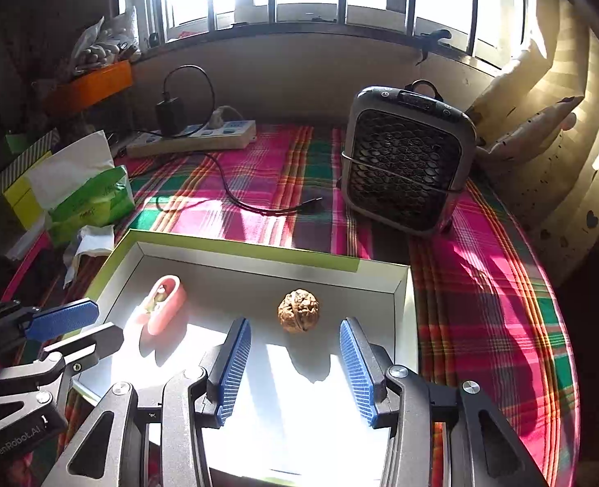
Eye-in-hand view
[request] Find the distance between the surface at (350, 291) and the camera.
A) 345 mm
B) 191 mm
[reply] B) 191 mm
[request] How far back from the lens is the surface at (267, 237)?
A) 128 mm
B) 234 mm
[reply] B) 234 mm
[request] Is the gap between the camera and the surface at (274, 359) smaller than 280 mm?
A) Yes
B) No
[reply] A) Yes
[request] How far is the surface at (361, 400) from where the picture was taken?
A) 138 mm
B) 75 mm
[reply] B) 75 mm
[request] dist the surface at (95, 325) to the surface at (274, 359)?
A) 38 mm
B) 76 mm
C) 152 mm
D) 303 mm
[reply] C) 152 mm
